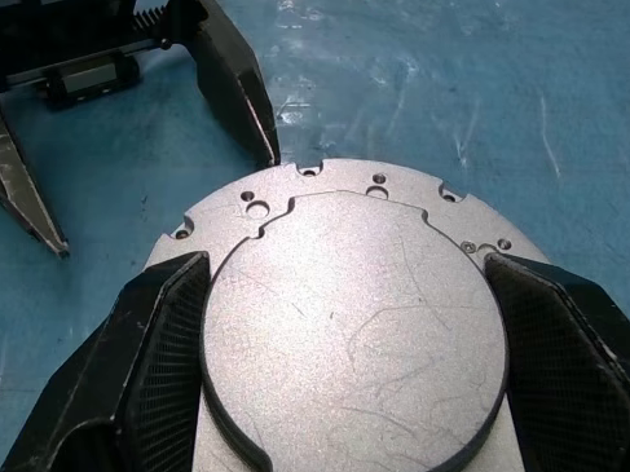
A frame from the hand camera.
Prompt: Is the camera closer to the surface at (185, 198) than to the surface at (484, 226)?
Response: No.

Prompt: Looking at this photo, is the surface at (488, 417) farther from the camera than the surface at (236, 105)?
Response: No.

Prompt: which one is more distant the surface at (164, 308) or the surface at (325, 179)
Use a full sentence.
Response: When the surface at (164, 308) and the surface at (325, 179) are compared by camera distance, the farther is the surface at (325, 179).

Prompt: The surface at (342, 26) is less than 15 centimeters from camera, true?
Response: No.

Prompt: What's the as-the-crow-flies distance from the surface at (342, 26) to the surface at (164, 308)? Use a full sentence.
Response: The distance from the surface at (342, 26) to the surface at (164, 308) is 19.1 centimeters.

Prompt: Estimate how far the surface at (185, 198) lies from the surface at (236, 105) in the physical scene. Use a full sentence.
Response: A straight line from the surface at (236, 105) to the surface at (185, 198) would be 3.5 centimeters long.

